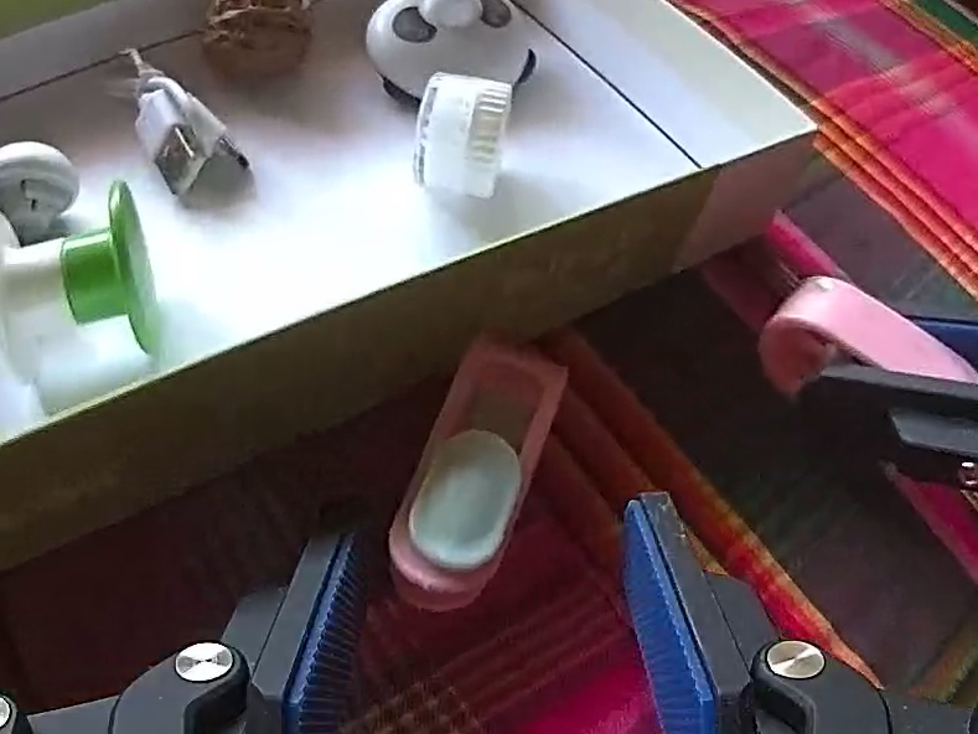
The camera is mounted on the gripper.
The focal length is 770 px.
is the small white cap seen at (464, 112) over 30 millimeters wide
a. No
b. Yes
a. No
How far is the round white gadget seen at (30, 185) from me, looking through this camera?
a. 250 millimeters
b. 142 millimeters
c. 441 millimeters
b. 142 millimeters
